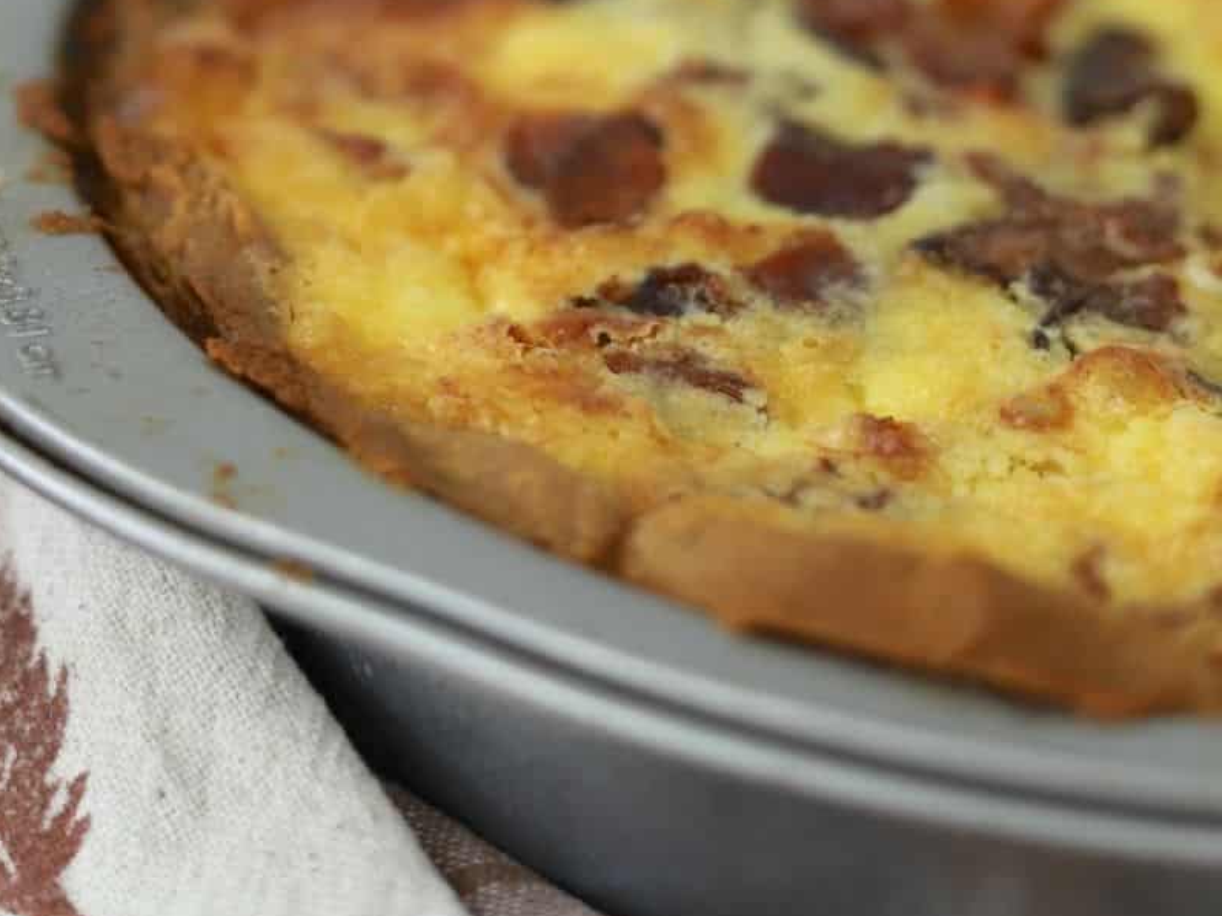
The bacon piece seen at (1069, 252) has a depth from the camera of 43.7 cm.
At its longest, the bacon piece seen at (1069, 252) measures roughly 2.3 cm.
